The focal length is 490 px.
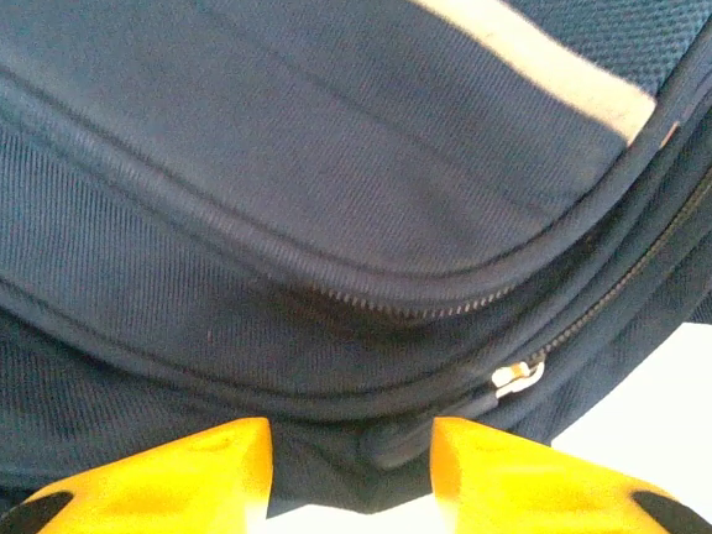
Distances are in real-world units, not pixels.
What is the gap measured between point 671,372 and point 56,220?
0.191 meters

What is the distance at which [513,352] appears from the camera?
4.10 inches

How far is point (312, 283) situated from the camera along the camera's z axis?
92 millimetres

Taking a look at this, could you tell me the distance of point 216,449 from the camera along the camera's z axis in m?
0.077

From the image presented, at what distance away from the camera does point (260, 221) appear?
0.292 feet

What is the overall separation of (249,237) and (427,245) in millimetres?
33

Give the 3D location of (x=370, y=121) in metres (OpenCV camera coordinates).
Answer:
(0.003, -0.027, 0.092)

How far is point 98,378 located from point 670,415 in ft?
0.580

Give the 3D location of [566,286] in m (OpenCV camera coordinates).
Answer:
(0.043, 0.004, 0.102)

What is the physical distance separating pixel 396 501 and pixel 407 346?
3.7 centimetres

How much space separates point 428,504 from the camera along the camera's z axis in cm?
15.3

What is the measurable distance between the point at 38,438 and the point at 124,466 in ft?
0.136

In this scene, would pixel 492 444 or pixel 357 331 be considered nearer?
pixel 492 444

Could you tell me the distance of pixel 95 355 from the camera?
0.099m

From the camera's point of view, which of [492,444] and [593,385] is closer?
[492,444]

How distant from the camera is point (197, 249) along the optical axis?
9.4 cm

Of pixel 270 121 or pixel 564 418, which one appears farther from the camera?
pixel 564 418

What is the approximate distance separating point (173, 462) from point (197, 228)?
0.041 meters

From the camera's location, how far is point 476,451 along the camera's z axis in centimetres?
7.7

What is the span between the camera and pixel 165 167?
0.086 meters

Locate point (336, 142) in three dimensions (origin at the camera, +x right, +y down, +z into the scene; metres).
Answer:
(-0.004, -0.023, 0.091)
